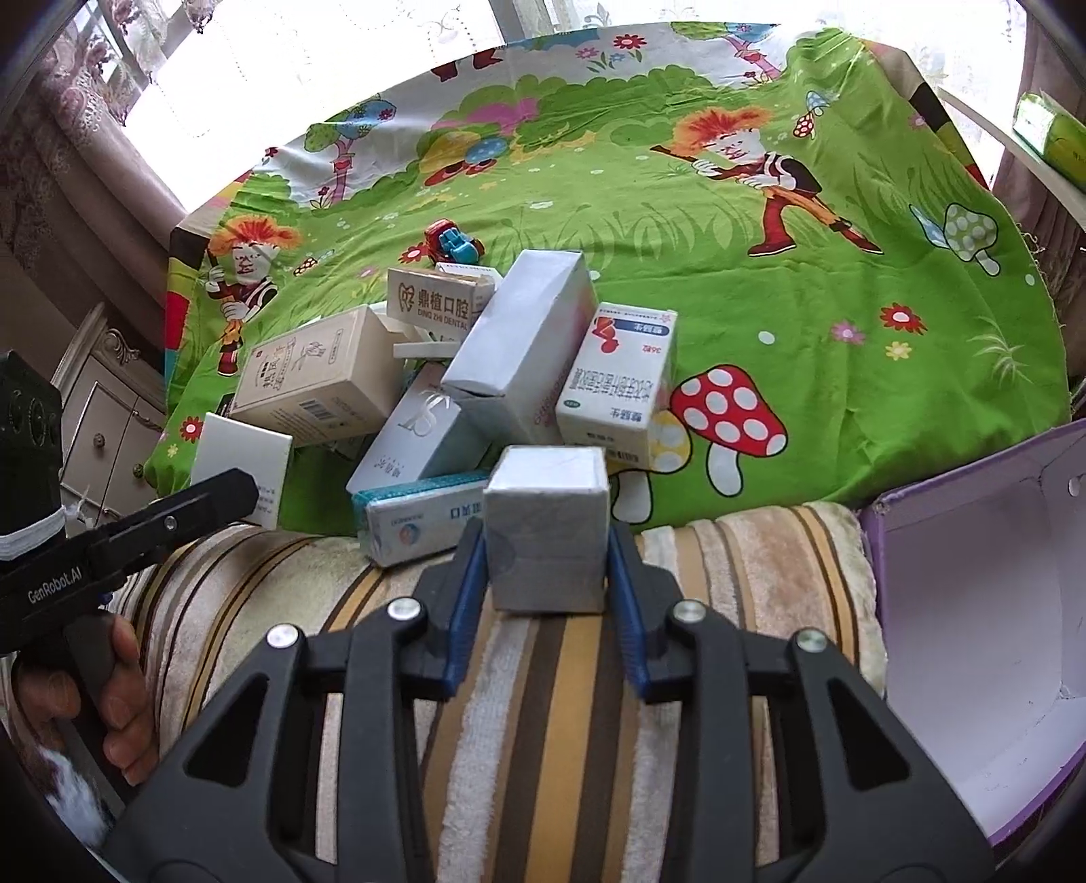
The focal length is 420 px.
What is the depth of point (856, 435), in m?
0.167
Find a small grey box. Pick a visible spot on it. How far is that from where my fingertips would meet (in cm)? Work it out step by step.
Where the fingertips would meet: pixel (552, 538), depth: about 12.9 cm
Small grey box: pixel (546, 530), depth: about 10.7 cm
Forward = object depth - fingertip depth = 10.7 - 12.9 = -2.2 cm
Right of the fingertips: about -0.2 cm
Down from the fingertips: about -0.8 cm
Straight-line distance = sqrt(forward^2 + right^2 + down^2) = sqrt((-2.2)^2 + (-0.2)^2 + (-0.8)^2) = 2.3 cm
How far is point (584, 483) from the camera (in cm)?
10.7
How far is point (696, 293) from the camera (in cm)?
24.4
